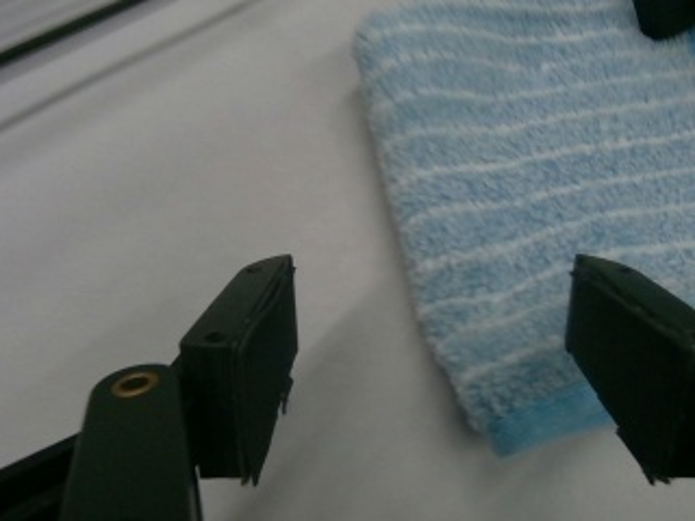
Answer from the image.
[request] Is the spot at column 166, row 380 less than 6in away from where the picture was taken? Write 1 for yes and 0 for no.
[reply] 1
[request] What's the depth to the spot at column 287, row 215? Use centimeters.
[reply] 15.8cm
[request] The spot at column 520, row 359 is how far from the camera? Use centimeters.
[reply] 13.0cm
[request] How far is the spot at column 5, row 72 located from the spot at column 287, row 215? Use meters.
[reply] 0.116m
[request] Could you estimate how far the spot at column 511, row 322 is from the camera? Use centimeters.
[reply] 13.6cm
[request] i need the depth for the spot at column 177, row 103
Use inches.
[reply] 6.9in
